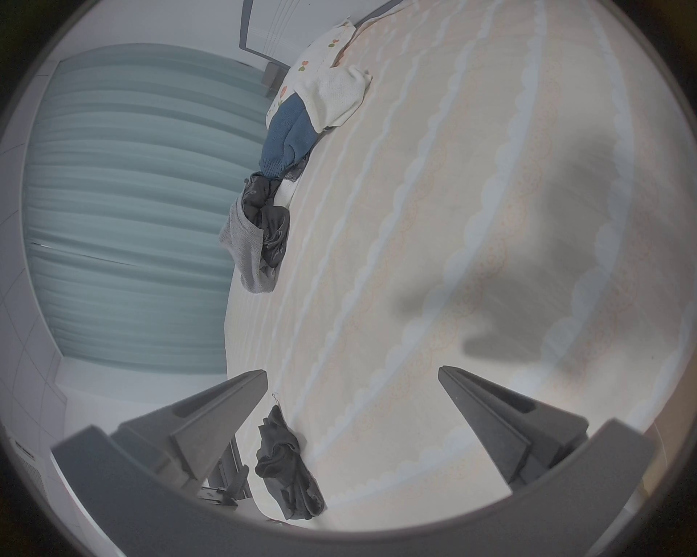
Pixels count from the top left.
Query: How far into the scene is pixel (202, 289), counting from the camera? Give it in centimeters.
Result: approximately 148.2 centimeters
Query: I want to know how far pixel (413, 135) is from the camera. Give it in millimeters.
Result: approximately 151 millimeters
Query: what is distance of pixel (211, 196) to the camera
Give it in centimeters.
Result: approximately 114.2 centimeters
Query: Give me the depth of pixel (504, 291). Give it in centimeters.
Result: approximately 8.9 centimeters
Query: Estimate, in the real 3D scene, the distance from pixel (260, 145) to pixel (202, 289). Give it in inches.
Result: approximately 52.8 inches
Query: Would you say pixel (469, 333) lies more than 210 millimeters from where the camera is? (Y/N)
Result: N
